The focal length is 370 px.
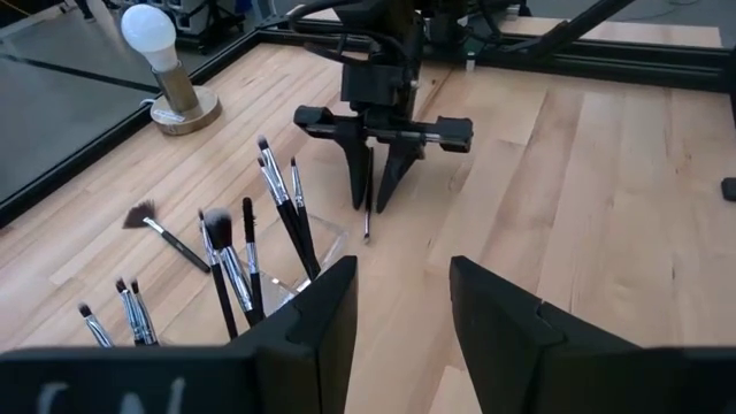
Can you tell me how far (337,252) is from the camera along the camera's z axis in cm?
35.4

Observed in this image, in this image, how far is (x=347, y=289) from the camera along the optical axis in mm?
84

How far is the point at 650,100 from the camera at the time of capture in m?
0.45

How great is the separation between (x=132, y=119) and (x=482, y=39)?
53.1 centimetres

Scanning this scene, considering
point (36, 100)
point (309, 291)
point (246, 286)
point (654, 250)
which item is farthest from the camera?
point (36, 100)

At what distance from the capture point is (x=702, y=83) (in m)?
0.45

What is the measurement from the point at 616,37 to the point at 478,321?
25.61 inches

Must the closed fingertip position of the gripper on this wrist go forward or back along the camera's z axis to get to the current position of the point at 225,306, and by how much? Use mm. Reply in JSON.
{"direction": "forward", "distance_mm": 141}

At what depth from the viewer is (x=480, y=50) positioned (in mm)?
539

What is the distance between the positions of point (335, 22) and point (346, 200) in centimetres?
46.2

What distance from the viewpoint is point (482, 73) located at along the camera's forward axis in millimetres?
540

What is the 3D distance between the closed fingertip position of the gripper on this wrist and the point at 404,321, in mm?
203

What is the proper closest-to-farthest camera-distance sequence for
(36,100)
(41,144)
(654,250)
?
(654,250) < (41,144) < (36,100)

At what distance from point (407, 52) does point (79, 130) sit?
2.66 metres

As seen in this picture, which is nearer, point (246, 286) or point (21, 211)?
point (246, 286)

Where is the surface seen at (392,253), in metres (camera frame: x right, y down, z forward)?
(0.020, 0.040, 0.345)

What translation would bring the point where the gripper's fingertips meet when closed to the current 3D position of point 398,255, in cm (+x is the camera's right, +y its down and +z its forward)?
(1.5, 2.3, 23.4)

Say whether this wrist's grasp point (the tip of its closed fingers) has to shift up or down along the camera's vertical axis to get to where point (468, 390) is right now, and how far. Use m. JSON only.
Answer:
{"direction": "down", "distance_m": 0.107}

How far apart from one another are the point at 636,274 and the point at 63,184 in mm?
652

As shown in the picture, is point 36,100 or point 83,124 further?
point 36,100

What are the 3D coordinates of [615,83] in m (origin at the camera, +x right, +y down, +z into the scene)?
(0.320, -0.166, 0.482)

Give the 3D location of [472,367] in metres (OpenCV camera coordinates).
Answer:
(0.024, 0.037, 0.088)

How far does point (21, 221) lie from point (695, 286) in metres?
0.69

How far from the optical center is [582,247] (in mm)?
324

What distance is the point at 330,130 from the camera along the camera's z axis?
0.39 meters

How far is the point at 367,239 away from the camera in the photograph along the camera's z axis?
0.36 meters

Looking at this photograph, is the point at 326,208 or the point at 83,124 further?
the point at 83,124
